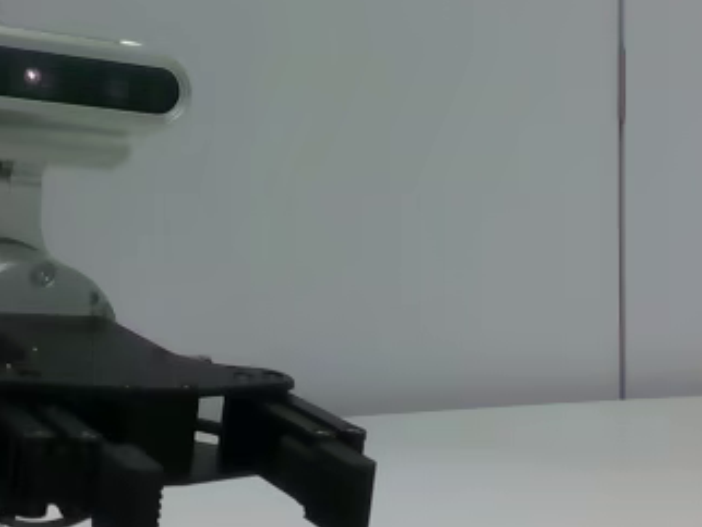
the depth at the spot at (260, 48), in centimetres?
It's roughly 81.7 centimetres from the lens.
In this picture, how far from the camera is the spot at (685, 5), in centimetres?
It's about 86.4 centimetres away.
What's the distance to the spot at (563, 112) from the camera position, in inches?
34.0 inches, roughly.
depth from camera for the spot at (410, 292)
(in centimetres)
Roughly 86.4 centimetres.
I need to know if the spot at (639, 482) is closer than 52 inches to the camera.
yes
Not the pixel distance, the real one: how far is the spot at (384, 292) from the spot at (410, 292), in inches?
Around 0.7 inches.
